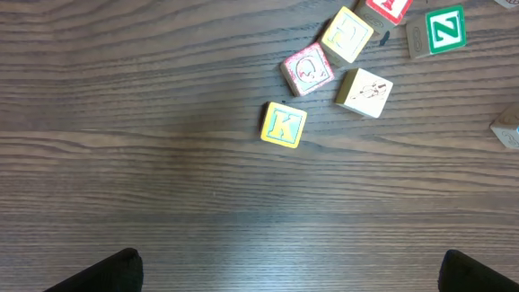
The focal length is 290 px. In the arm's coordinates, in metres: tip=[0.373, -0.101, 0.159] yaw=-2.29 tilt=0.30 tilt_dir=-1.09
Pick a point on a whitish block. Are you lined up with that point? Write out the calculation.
Whitish block: pixel (366, 89)
Spot straight below the gripper: (265, 166)
Gap right in the image ≈ 0.077 m
Gap up in the image ≈ 0.066 m
Image right, in the arm's axes = (cos(yaw), sin(yaw)) = (cos(-2.29), sin(-2.29)) = (-0.659, -0.752)
Image up, in the arm's axes = (-sin(yaw), cos(yaw)) = (0.752, -0.659)
Move = gap right × image right + gap up × image up = 0.077 × (-0.659, -0.752) + 0.066 × (0.752, -0.659) = (-0.001, -0.101) m
Target = tip + move = (0.373, -0.101) + (-0.001, -0.101) = (0.372, -0.202) m
Distance to move = √((-0.001)² + (-0.101)²) = 0.101 m
Lined up (within 0.02 m)? 0.101 ≥ 0.02, so no
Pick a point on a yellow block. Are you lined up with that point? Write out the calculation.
Yellow block: pixel (284, 121)
Spot straight below the gripper: (265, 166)
Gap right in the image ≈ 0.013 m
Gap up in the image ≈ 0.041 m
Image right, in the arm's axes = (cos(yaw), sin(yaw)) = (cos(-2.29), sin(-2.29)) = (-0.659, -0.752)
Image up, in the arm's axes = (-sin(yaw), cos(yaw)) = (0.752, -0.659)
Move = gap right × image right + gap up × image up = 0.013 × (-0.659, -0.752) + 0.041 × (0.752, -0.659) = (0.022, -0.037) m
Target = tip + move = (0.373, -0.101) + (0.022, -0.037) = (0.395, -0.138) m
Distance to move = √(0.022² + (-0.037)²) = 0.043 m
Lined up (within 0.02 m)? 0.043 ≥ 0.02, so no
